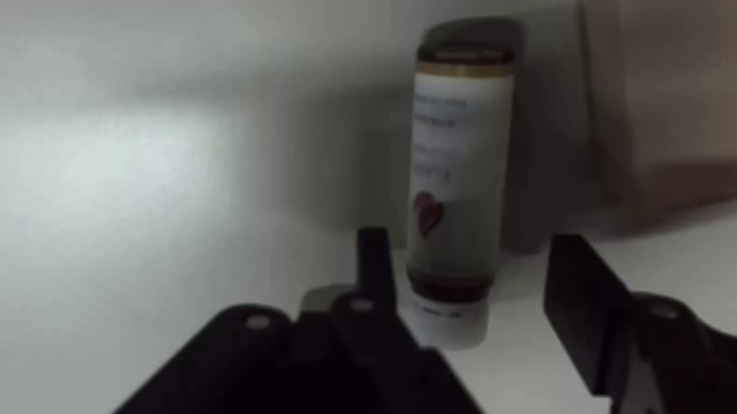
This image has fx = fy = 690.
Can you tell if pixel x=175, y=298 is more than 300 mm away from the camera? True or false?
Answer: false
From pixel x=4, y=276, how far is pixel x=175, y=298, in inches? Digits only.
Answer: 1.8
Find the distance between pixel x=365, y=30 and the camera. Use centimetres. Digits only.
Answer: 17.6
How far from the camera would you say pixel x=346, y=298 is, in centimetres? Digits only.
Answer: 12.9
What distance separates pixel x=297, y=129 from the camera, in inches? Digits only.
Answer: 7.2
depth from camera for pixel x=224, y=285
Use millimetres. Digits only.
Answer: 196
